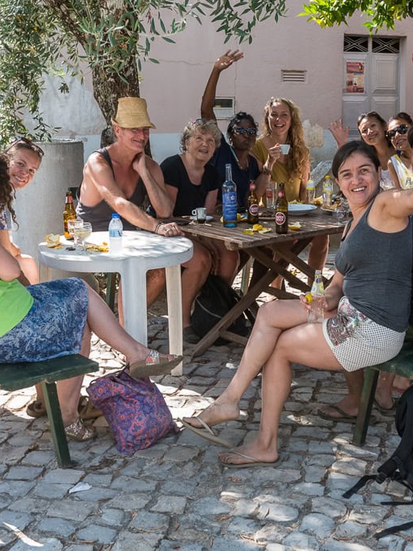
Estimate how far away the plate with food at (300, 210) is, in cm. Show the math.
Opposite edges: (287, 208), (317, 208)
Physical span ≈ 20.8 cm
Span in pixels = 317 - 287 = 30 px
Focal length ≈ 840 px
Distance from the camera = focal length × physical span / span in pixels = 840 × 20.8 / 30 = 582.4 cm
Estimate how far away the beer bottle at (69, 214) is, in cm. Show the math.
Opposite edges: (69, 190), (69, 238)
Physical span ≈ 30.4 cm
Span in pixels = 238 - 190 = 48 px
Distance from the camera = focal length × physical span / span in pixels = 840 × 30.4 / 48 = 532.0 cm
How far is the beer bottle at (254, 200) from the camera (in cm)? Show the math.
Opposite edges: (255, 183), (252, 224)
Physical span ≈ 26.3 cm
Span in pixels = √((255 - 252)² + (224 - 183)²) = 41 px
Distance from the camera = focal length × physical span / span in pixels = 840 × 26.3 / 41 = 538.8 cm
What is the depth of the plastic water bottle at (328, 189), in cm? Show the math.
Opposite edges: (330, 174), (326, 206)
Physical span ≈ 23.6 cm
Span in pixels = √((330 - 326)² + (206 - 174)²) = 32 px
Distance from the camera = focal length × physical span / span in pixels = 840 × 23.6 / 32 = 619.5 cm
